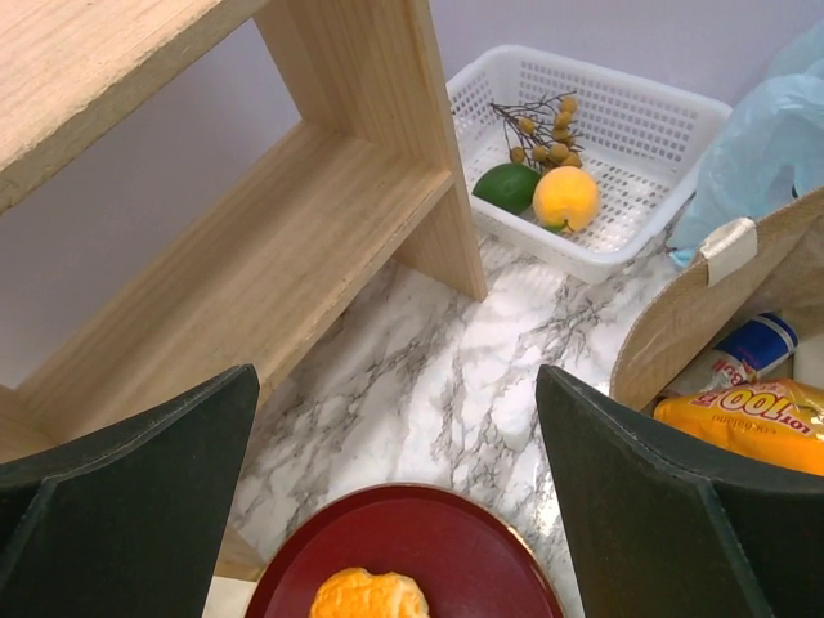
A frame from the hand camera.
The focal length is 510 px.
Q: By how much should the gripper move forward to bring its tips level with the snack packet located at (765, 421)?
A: Around 0.087 metres to go.
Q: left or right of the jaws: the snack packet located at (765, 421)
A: For the snack packet located at (765, 421), it's right.
